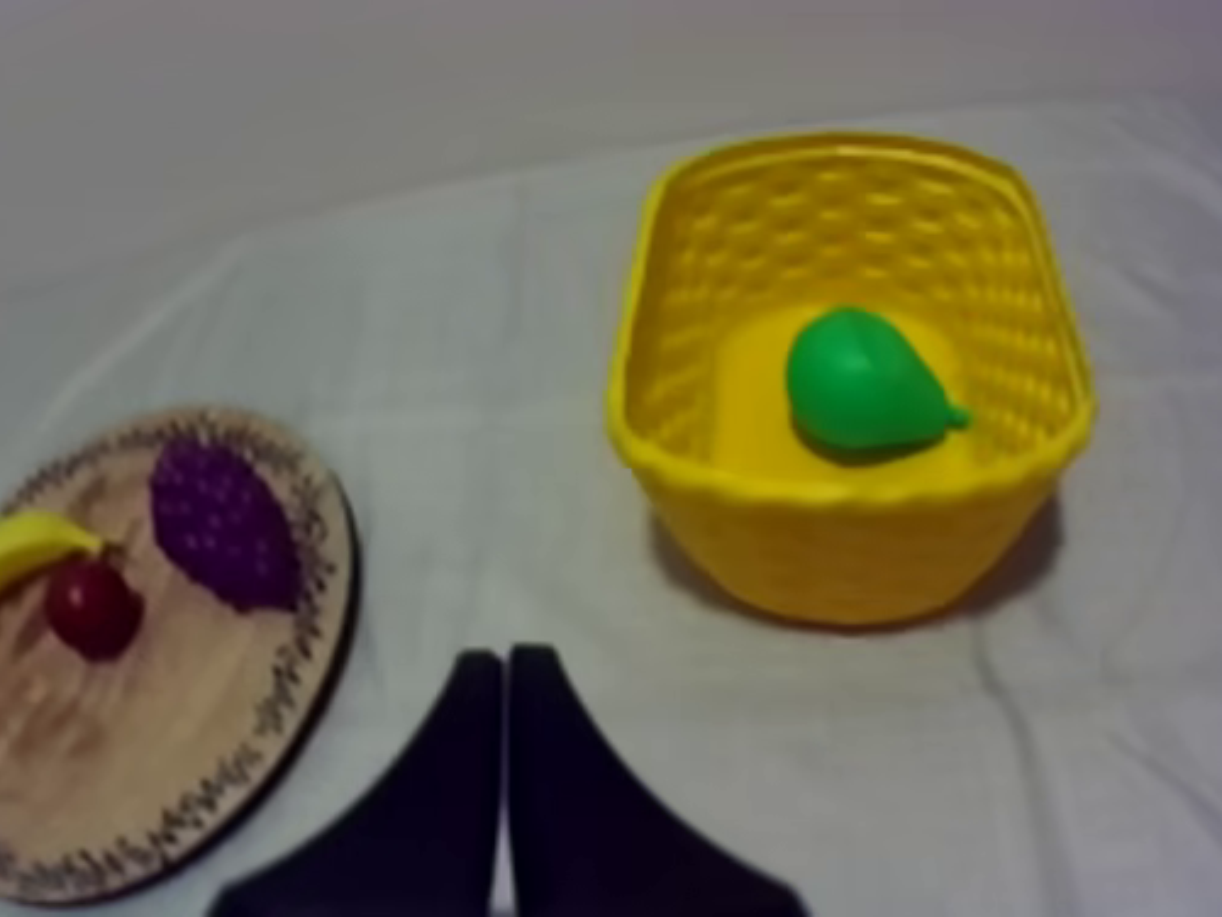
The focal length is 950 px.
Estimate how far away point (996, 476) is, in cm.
27.9
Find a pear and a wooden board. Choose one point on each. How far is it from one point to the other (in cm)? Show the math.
Pear: pixel (869, 381), depth ≈ 40.0 cm
Wooden board: pixel (64, 735), depth ≈ 42.2 cm
Offset in the image plane ≈ 42.3 cm
Depth offset = 42.2 - 40.0 = 2.2 cm
Distance = √(offset in the image plane² + depth offset²) = √(42.3² + 2.2²) = 42.4 cm
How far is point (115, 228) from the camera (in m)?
0.68
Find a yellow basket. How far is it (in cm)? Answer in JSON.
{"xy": [845, 557], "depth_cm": 31.7}
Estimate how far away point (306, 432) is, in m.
0.52
